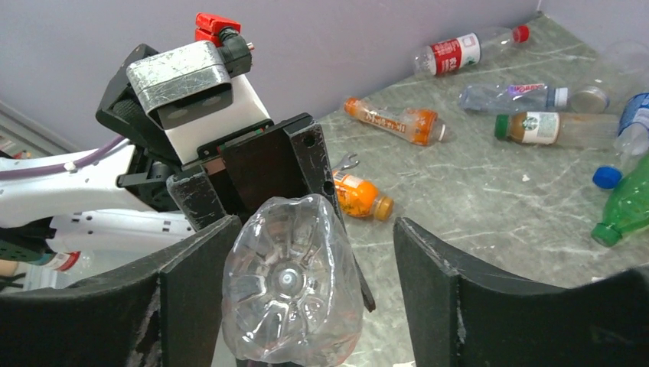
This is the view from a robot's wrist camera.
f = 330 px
From this vantage point, how far off is pixel [604, 89] in m?
Answer: 0.533 metres
How far does pixel [486, 32] lie from the point of view of this shot in m?
Answer: 0.664 metres
What distance separates pixel [86, 69] from the camera in m?
Answer: 0.522 metres
I wonder if pixel [454, 264] is further away from the camera than pixel [546, 280]. Return a boolean.
Answer: false
How far into the scene is pixel [304, 53], counting from the camera in m?
Answer: 0.631 metres
What distance is there between pixel [86, 69] and pixel [457, 290] in m?
Answer: 0.642 metres
